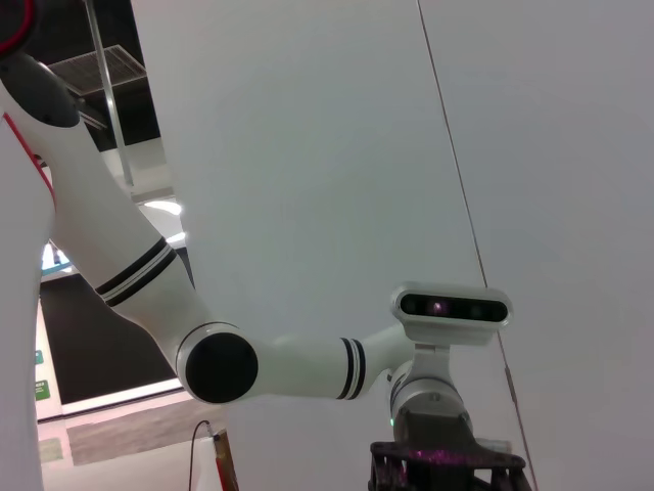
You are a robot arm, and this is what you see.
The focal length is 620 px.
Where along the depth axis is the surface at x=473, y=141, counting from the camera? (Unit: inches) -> 31.7
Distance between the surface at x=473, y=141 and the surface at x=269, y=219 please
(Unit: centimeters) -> 28.6
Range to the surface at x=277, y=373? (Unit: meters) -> 0.517
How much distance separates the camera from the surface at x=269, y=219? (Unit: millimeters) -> 826
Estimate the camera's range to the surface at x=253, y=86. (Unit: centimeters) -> 83.6
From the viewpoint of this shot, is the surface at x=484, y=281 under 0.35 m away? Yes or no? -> no
